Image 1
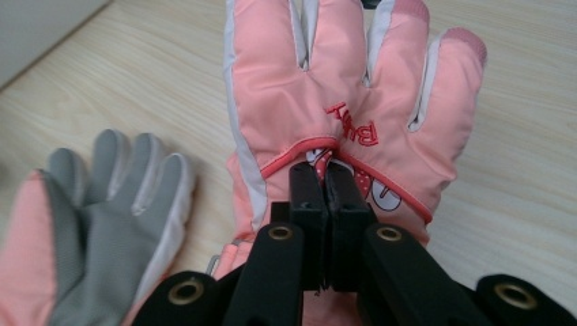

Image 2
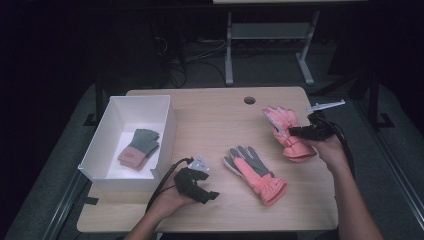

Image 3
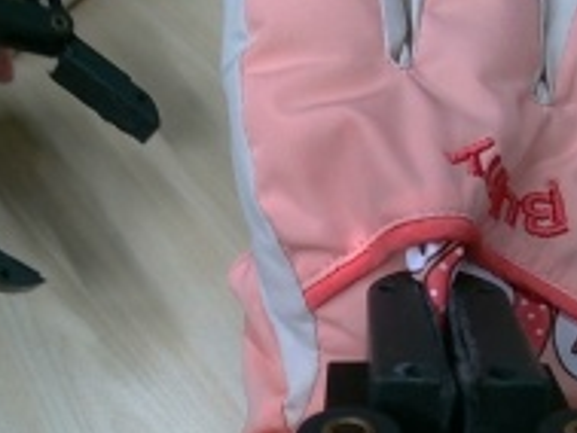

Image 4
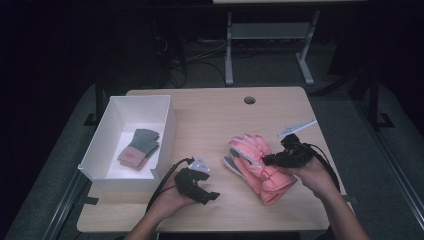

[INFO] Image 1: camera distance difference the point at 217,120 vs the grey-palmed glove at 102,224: 2.7 inches
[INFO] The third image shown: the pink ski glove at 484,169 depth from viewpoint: 3.9 inches
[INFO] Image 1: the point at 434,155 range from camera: 4.0 inches
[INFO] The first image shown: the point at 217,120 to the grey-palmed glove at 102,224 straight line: 4.7 inches
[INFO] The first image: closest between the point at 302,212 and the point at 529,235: the point at 302,212
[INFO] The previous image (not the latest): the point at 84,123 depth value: 12.5 inches
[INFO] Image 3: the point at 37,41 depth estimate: 9.6 inches
